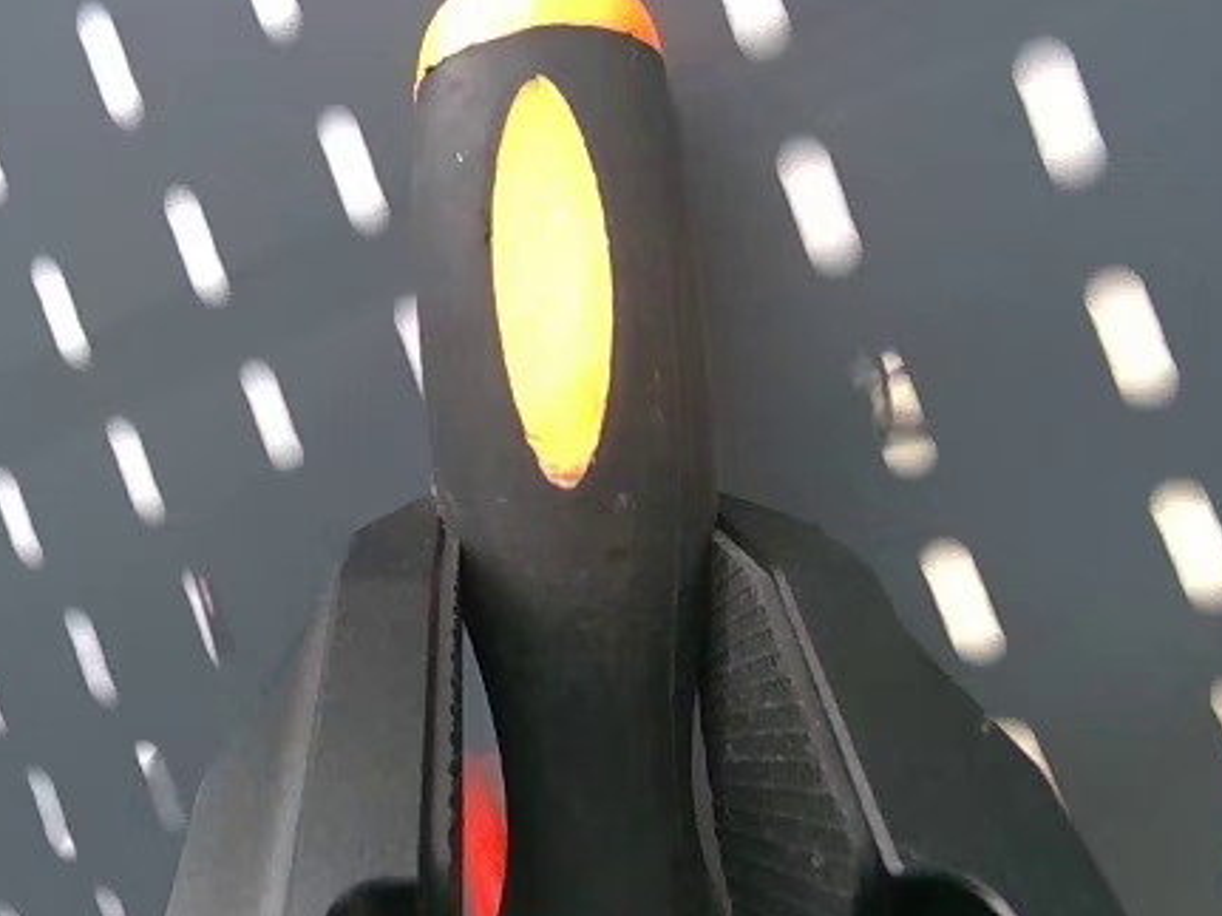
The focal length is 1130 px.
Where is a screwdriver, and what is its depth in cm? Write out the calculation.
Location: (562, 358)
Endpoints: (459, 543), (713, 518)
Size in the image = √((713 - 459)² + (543 - 518)²) = 255 px
Physical size ≈ 2.0 cm
Depth = focal length · physical size / size in the image = 1130 · 2.0 / 255 = 8.9 cm
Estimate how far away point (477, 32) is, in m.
0.090
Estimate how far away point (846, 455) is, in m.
0.121
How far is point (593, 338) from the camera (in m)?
0.084
